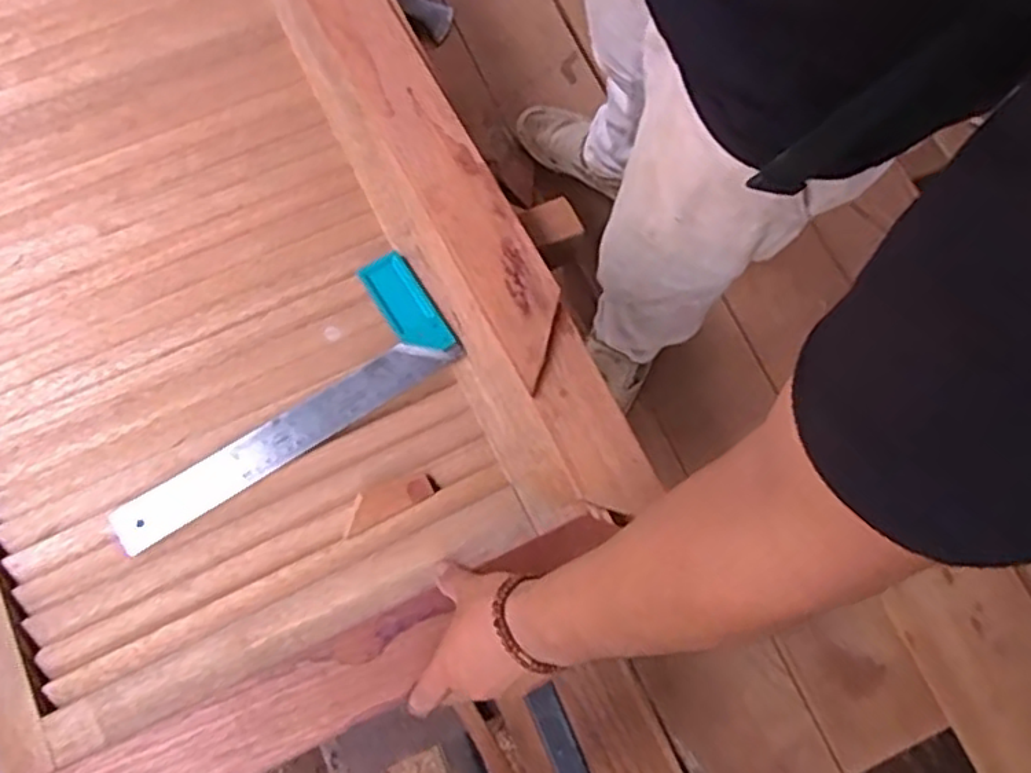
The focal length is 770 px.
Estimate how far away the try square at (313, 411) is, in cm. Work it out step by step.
Endpoints: (108, 516), (436, 304)
Real size ~ 31.8 cm
Apparent size = sqrt((436 - 108)**2 + (516 - 304)**2) = 391 px
Depth = focal length * real size / apparent size = 770 * 31.8 / 391 = 62.6 cm
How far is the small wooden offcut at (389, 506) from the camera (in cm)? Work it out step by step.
Endpoints: (344, 533), (437, 486)
Real size ~ 8.4 cm
Apparent size = sqrt((437 - 344)**2 + (533 - 486)**2) = 104 px
Depth = focal length * real size / apparent size = 770 * 8.4 / 104 = 62.2 cm
